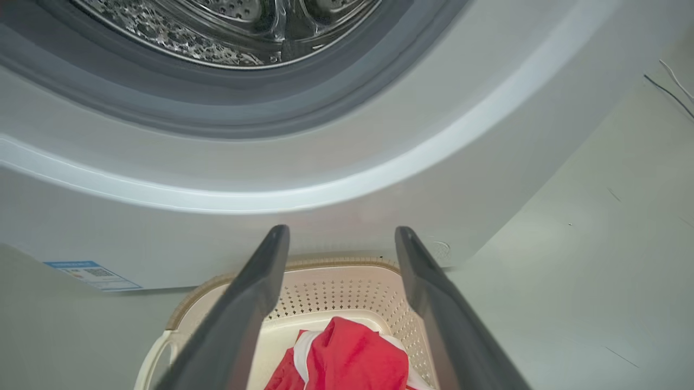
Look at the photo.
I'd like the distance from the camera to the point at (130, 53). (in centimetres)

About 20.1 cm from the camera.

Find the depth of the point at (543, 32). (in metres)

0.175 m.

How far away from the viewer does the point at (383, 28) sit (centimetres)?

The camera is 19.2 cm from the point at (383, 28).

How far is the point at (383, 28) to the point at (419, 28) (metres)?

Best guess: 0.027 m.

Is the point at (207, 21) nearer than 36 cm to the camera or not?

Yes

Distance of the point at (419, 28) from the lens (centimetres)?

Depth: 19.2 cm.

